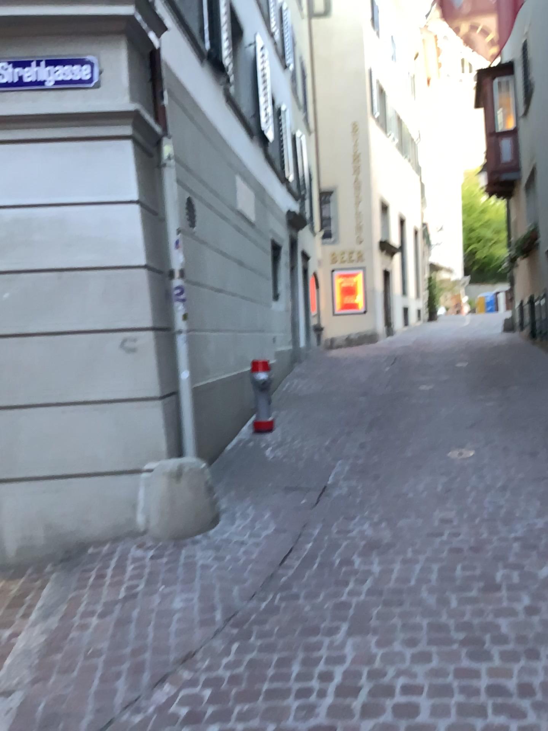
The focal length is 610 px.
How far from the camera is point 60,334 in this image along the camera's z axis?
3.95 metres

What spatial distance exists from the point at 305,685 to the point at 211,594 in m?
0.95

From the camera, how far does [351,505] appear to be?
426 cm

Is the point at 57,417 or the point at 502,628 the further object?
the point at 57,417

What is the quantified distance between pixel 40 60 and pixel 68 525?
2975mm

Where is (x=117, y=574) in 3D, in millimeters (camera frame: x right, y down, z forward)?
(-888, 1234, 3492)

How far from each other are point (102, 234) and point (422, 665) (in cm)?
306

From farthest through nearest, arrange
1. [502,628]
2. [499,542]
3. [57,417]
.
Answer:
[57,417]
[499,542]
[502,628]

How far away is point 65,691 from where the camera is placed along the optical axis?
251 centimetres

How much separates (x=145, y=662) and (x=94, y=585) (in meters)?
0.88

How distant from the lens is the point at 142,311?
4000mm

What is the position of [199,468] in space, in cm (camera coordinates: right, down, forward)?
(-47, 71, 395)

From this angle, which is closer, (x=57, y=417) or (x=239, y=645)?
(x=239, y=645)

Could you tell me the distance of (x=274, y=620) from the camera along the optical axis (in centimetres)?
284

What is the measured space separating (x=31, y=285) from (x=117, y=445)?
1167 mm

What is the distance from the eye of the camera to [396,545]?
350 centimetres

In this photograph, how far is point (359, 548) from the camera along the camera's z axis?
11.6 ft

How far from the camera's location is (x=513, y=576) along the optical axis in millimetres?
2922

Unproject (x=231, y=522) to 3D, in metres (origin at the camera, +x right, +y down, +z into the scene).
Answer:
(-0.28, 1.10, 4.10)

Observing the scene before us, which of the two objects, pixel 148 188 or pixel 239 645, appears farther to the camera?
pixel 148 188

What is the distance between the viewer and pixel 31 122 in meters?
3.85

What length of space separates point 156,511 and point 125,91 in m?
2.73

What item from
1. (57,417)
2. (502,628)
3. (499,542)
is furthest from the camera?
(57,417)
